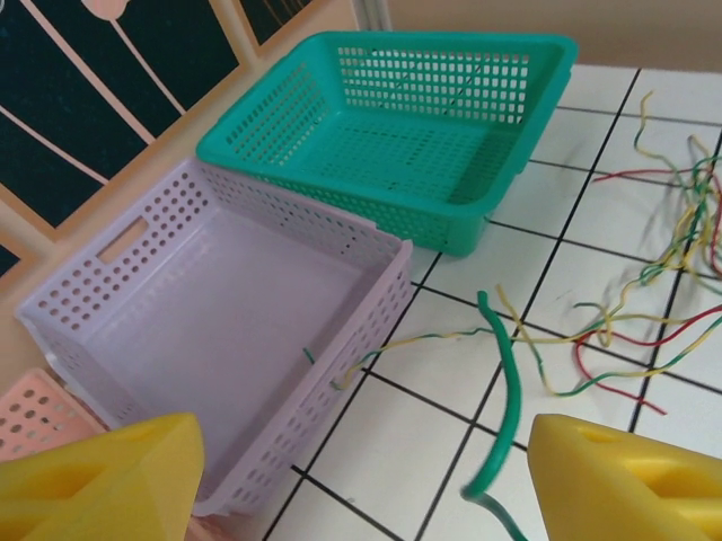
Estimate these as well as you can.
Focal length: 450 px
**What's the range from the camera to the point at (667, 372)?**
33.2 centimetres

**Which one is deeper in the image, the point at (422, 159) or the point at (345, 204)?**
The point at (422, 159)

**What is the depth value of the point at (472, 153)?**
52.7 centimetres

